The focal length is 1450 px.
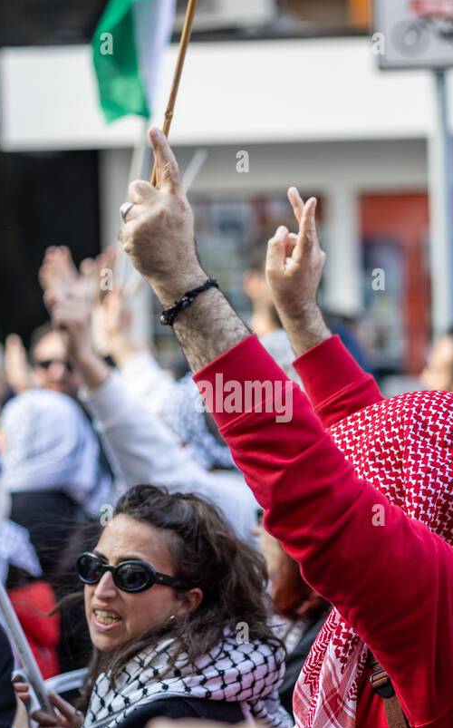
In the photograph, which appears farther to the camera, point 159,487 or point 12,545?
point 12,545

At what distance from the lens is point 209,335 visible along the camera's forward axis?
209 cm

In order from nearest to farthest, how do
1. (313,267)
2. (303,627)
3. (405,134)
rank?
(313,267), (303,627), (405,134)

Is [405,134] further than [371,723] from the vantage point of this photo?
Yes

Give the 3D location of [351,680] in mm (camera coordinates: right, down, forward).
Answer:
(202, 513, 2327)

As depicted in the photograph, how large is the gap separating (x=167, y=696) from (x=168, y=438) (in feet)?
5.11

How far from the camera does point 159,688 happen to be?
267 cm

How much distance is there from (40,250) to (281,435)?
10696mm

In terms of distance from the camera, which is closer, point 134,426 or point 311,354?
point 311,354

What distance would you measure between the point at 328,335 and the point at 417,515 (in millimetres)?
716

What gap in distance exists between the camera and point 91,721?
279cm

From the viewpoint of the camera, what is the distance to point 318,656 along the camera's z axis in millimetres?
2427

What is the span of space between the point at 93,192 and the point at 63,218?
1.12 feet

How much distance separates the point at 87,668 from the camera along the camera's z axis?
10.4 feet

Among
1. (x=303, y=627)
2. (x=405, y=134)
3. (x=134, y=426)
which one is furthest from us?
(x=405, y=134)

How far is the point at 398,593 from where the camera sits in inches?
81.3

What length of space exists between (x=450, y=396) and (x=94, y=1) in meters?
10.5

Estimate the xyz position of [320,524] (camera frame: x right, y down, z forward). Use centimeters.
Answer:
(13, 22, 201)

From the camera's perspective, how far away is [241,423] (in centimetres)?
205

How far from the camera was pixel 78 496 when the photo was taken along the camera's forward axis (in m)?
5.88

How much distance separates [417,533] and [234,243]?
10587mm

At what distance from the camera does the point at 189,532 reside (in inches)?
118

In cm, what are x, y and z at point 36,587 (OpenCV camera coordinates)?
(-51, 60, 390)
